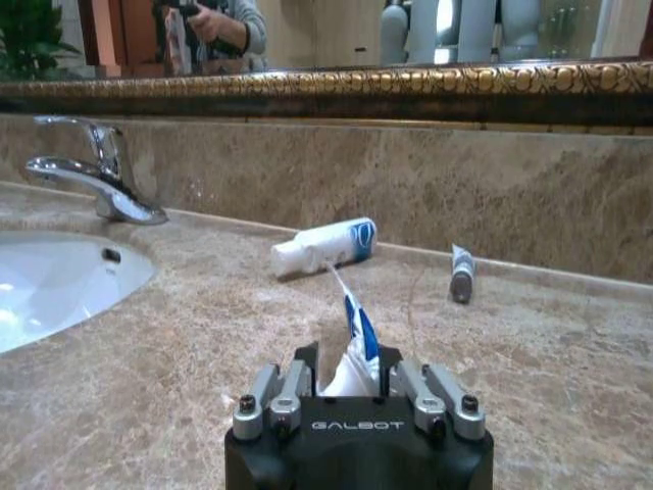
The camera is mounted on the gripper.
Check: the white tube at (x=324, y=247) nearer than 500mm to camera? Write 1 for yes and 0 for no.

1

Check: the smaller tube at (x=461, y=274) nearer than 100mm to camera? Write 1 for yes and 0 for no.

0

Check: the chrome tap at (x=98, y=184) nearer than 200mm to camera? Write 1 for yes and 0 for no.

0

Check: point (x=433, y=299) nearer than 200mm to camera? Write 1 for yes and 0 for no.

0

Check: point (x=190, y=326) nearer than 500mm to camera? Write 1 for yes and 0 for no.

1

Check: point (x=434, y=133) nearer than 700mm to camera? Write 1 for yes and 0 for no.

1

